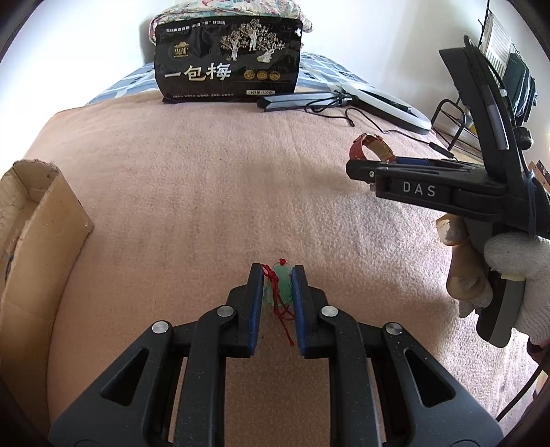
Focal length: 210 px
Q: Distance of the green pendant located at <283, 279> from the lens?
A: 11.8 centimetres
Q: Which has the lower depth value, pixel <198, 184> or pixel <261, 129>?
A: Pixel <198, 184>
Q: Please determine how far apart pixel <288, 198> and the green pendant located at <283, 279> are.
A: 8.5 centimetres
Q: Between pixel <261, 129> and pixel <321, 264>, what's the distance?
A: 19.1 centimetres
